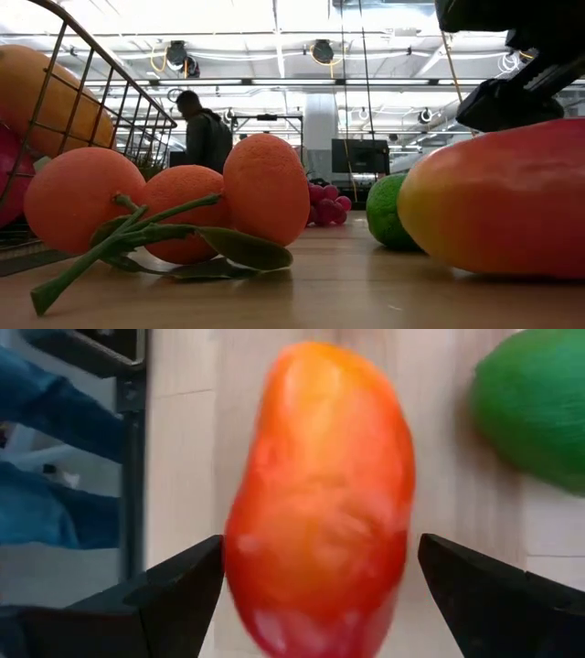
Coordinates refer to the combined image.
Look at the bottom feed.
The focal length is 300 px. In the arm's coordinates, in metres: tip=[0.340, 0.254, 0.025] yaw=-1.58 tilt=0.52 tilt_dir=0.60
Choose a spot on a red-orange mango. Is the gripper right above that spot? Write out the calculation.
Red-orange mango: pixel (320, 493)
Where the gripper would land: (322, 545)
Error right in the picture: about 0.005 m
Error up in the picture: about 0.017 m
Picture right, in the arm's axes = (cos(yaw), sin(yaw)) = (cos(-1.58), sin(-1.58)) = (-0.009, -1.000)
Picture up, in the arm's axes = (-sin(yaw), cos(yaw)) = (1.000, -0.009)
Move = error right * picture right + error up * picture up = 0.005 * (-0.009, -1.000) + 0.017 * (1.000, -0.009) = (0.017, -0.005) m
Target = tip + move = (0.340, 0.254) + (0.017, -0.005) = (0.357, 0.249) m
Distance to move = sqrt(0.017^2 + (-0.005)^2) = 0.018 m
Lined up (within 0.02 m)? 0.018 < 0.02, so yes
